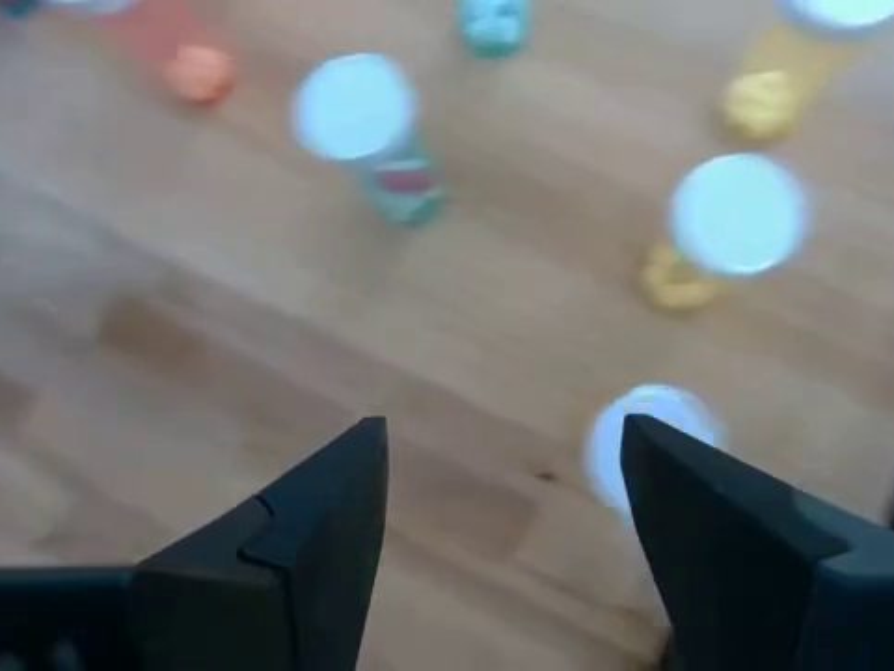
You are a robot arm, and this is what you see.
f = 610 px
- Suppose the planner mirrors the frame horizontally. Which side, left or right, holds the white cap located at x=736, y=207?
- left
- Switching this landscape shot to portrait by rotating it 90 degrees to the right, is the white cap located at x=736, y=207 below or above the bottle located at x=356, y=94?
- below
